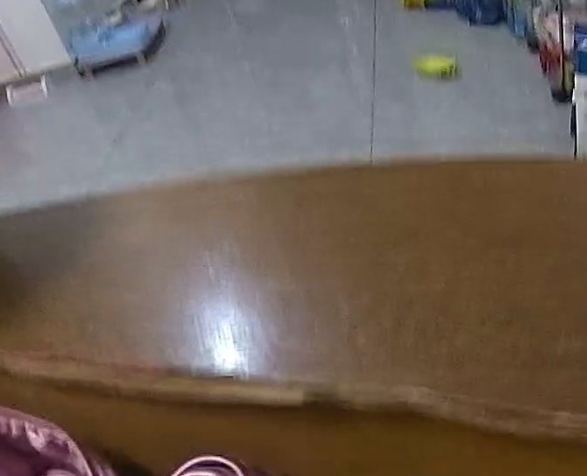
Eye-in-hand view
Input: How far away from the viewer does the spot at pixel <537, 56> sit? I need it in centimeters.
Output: 192.8cm
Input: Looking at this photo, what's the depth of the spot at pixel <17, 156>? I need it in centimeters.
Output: 217.6cm
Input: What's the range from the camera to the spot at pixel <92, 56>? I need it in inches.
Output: 97.2in
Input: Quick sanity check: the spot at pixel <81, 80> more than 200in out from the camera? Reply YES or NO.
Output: NO
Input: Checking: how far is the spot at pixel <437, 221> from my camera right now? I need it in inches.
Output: 11.1in
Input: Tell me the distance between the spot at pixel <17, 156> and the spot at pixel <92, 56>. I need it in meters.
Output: 0.556m
